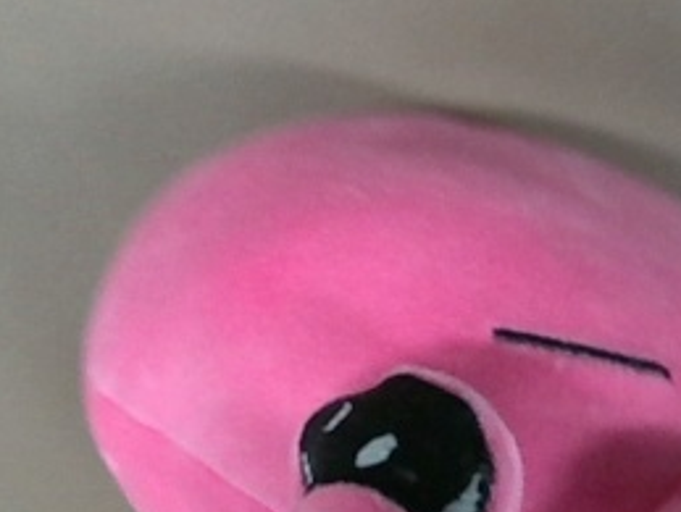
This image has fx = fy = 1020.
**Question:** Estimate depth: pixel [443, 187].
**Answer:** 0.220 meters.

**Question:** Estimate depth: pixel [571, 342].
**Answer:** 0.187 meters.

**Question:** Estimate depth: pixel [40, 324].
**Answer:** 0.332 meters.

**Question:** Estimate depth: pixel [674, 132].
**Answer:** 0.294 meters.

**Question:** Estimate depth: pixel [487, 410].
**Answer:** 0.159 meters.

